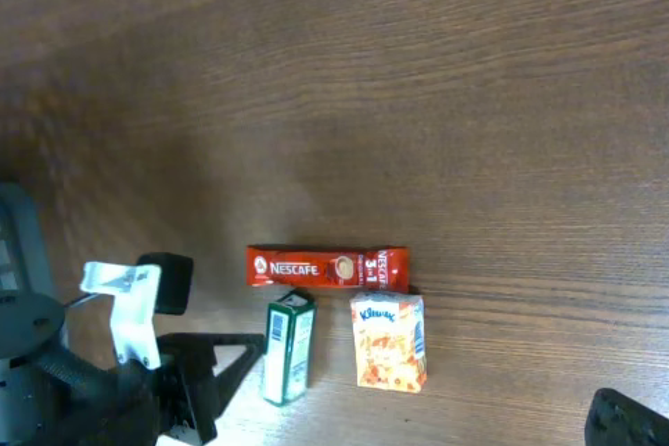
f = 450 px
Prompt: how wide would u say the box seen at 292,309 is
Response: Roughly 3.7 centimetres.

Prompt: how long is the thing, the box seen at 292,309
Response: Roughly 10.1 centimetres.

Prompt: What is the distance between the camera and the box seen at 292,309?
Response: Roughly 37.1 centimetres.

